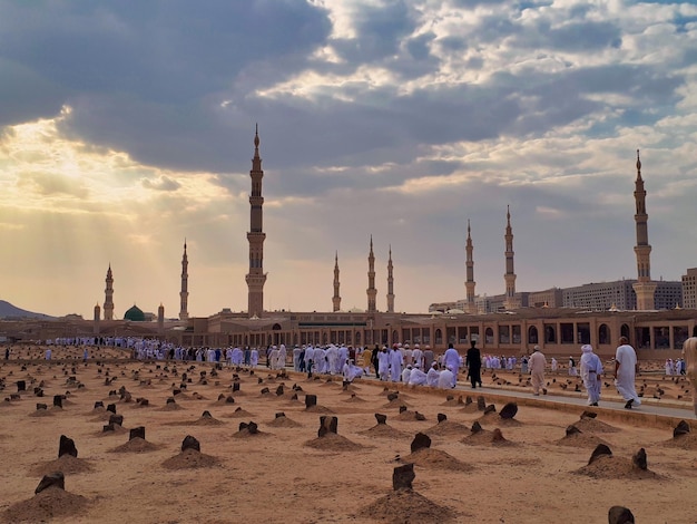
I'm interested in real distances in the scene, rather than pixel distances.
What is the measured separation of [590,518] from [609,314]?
112ft

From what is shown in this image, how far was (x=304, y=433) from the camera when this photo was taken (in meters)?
10.6

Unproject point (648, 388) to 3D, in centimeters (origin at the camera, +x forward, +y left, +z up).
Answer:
(2077, -955, -402)

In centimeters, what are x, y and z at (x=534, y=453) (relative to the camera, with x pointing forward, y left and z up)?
(865, -247, -253)

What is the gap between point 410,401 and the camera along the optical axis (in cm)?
1586

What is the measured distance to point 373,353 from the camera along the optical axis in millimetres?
24047

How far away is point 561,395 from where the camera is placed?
1562cm

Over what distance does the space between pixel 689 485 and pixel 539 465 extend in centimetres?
168

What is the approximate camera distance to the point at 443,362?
20.5m

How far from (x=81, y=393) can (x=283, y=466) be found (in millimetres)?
13790

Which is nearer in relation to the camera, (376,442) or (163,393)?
(376,442)

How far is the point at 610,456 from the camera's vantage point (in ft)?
24.1

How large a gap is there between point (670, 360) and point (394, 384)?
1690 cm

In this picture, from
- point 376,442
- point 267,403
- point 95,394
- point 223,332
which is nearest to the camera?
point 376,442

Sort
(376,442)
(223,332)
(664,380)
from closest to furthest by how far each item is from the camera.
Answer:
(376,442), (664,380), (223,332)

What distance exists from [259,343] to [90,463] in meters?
58.1

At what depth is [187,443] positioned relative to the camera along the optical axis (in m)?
8.14

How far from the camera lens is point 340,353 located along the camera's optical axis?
2597 cm

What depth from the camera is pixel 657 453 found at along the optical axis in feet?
27.9

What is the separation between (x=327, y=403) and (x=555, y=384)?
9741 mm

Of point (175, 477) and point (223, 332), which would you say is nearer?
point (175, 477)

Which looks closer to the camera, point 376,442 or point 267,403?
point 376,442

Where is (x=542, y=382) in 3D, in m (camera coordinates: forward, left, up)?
(15.59, -4.64, -2.89)
